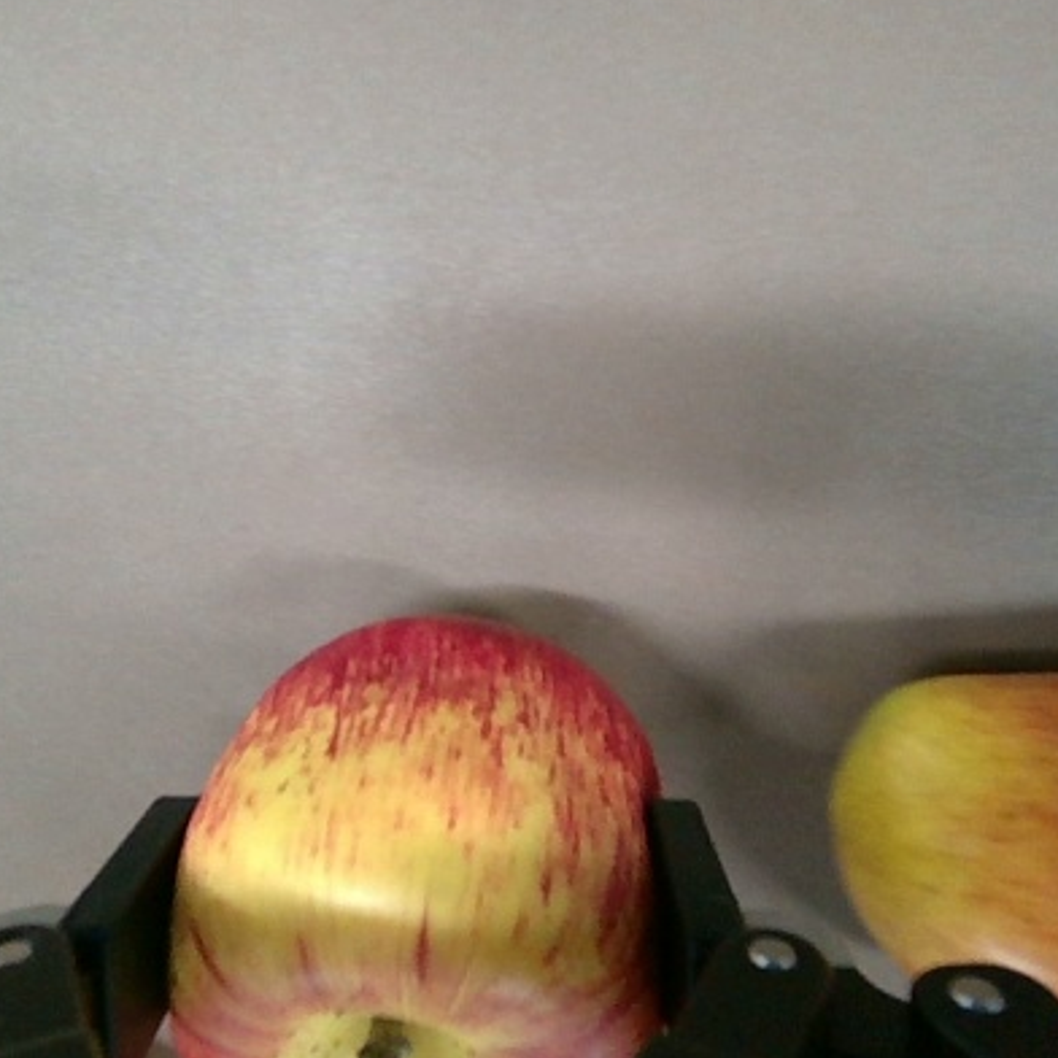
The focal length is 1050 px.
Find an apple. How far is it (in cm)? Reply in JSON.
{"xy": [416, 900], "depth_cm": 11.6}
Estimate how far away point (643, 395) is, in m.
0.18
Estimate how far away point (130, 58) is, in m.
0.18
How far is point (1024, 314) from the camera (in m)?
0.17
